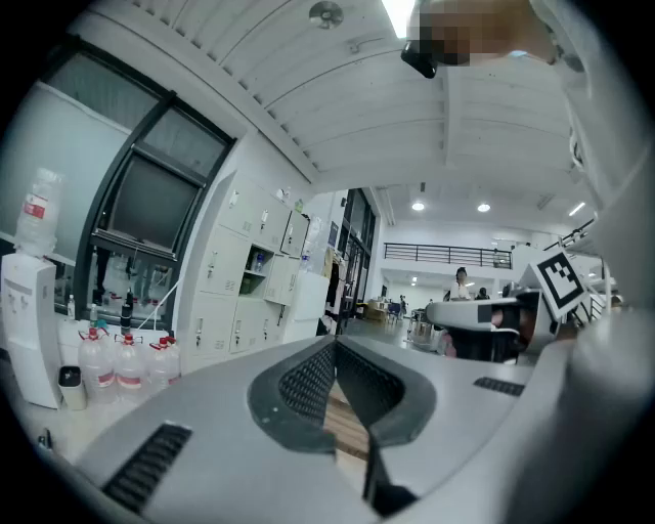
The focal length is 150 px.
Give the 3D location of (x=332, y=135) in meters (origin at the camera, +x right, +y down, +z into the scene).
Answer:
(0.043, -1.531, 1.579)

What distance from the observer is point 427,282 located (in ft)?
20.954

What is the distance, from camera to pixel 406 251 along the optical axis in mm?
6657

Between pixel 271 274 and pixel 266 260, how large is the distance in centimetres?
15.9

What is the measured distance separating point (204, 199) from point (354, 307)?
5089 mm

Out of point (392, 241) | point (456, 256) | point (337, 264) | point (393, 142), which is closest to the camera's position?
point (393, 142)

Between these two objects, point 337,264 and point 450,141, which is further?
point 337,264

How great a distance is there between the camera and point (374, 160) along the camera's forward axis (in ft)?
6.028

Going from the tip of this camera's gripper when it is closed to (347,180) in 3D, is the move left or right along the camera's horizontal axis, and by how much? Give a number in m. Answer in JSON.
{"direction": "right", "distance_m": 0.257}

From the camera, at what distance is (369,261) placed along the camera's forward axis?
6406 millimetres

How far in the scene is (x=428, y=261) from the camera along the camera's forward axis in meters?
6.014

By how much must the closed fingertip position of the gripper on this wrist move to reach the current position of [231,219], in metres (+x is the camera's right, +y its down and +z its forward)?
(-0.675, -0.341, 0.837)

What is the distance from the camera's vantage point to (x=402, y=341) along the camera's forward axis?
3189 mm

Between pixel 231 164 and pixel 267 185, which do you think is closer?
pixel 231 164

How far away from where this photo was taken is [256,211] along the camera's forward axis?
111.2cm

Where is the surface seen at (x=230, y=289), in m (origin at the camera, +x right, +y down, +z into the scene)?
(-0.692, 0.199, 0.980)

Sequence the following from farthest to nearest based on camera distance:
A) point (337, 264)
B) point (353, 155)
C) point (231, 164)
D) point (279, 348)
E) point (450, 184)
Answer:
point (450, 184)
point (337, 264)
point (353, 155)
point (231, 164)
point (279, 348)

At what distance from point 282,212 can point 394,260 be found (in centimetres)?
632.9

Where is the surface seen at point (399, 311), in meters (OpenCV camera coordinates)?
(2.812, 2.007, 5.646)

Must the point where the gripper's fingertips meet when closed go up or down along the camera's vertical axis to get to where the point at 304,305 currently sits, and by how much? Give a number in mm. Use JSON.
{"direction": "down", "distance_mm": 407}

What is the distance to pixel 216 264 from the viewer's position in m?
0.880

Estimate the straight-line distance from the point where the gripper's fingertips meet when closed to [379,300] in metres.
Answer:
6.517

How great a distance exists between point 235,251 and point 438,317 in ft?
3.811

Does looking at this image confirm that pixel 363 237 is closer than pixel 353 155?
No

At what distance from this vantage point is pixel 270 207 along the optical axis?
4.022 ft

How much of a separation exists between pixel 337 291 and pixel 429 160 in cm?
234.4

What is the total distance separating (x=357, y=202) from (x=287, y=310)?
4821 millimetres
